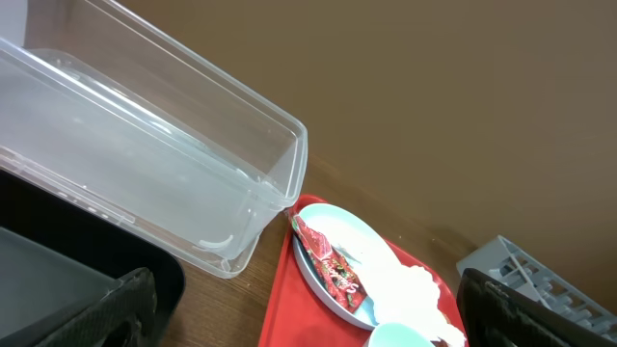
How much do the fingers need to go left or right to get in line with the red tray at 303,324?
Answer: Left 5 mm
Determine if the end effector, advanced 91 mm along its pointing direction, would still be short of the red tray at 303,324.
[1] No
[2] Yes
Answer: [2] Yes
The red tray at 303,324: how far above or below the gripper axis, as the wrist camera sees it?
[1] down 190 mm
[2] up 190 mm
Answer: [1] down 190 mm
